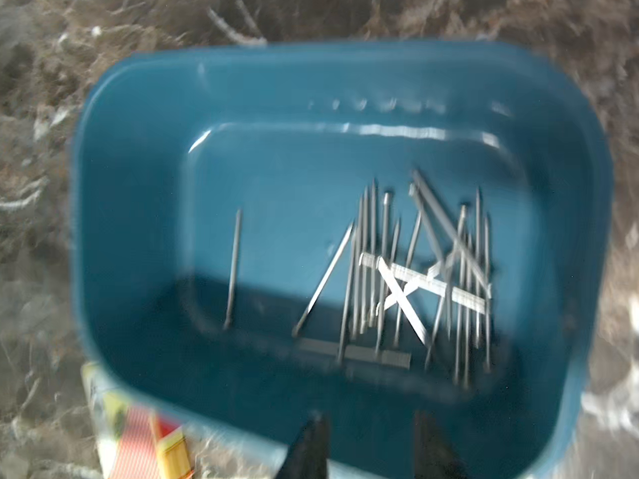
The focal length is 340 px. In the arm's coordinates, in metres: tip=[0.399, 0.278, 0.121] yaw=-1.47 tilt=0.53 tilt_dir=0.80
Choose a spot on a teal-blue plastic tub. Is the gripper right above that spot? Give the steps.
Teal-blue plastic tub: at (212, 132)
Spot straight below the gripper: (431, 324)
Error right in the image ≈ -0.145 m
Error up in the image ≈ 0.105 m
Image right, in the arm's axes = (cos(yaw), sin(yaw)) = (cos(-1.47), sin(-1.47)) = (0.101, -0.995)
Image up, in the arm's axes = (-sin(yaw), cos(yaw)) = (0.995, 0.101)
Move = error right × image right + error up × image up = -0.145 × (0.101, -0.995) + 0.105 × (0.995, 0.101) = (0.090, 0.155) m
Target = tip + move = (0.399, 0.278) + (0.090, 0.155) = (0.489, 0.433) m
Distance to move = √(0.090² + 0.155²) = 0.179 m
Lined up (within 0.02 m)? 0.179 ≥ 0.02, so no
